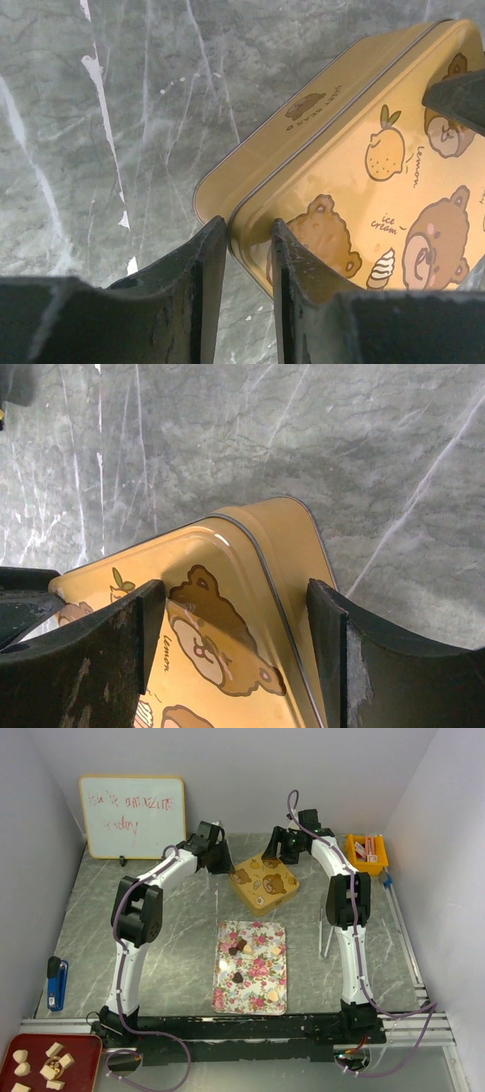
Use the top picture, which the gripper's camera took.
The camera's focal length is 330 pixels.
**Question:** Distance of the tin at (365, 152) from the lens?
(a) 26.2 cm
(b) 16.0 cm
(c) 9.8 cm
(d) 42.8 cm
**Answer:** (b) 16.0 cm

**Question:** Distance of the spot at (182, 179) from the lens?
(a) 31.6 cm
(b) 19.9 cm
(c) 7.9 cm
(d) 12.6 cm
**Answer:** (b) 19.9 cm

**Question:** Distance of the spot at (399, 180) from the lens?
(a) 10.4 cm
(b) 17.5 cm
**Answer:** (b) 17.5 cm

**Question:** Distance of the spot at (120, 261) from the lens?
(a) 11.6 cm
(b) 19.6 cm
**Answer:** (b) 19.6 cm

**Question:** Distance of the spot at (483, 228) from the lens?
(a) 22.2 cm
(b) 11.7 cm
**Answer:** (a) 22.2 cm

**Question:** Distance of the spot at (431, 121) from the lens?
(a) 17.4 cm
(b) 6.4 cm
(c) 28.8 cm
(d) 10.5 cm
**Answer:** (a) 17.4 cm

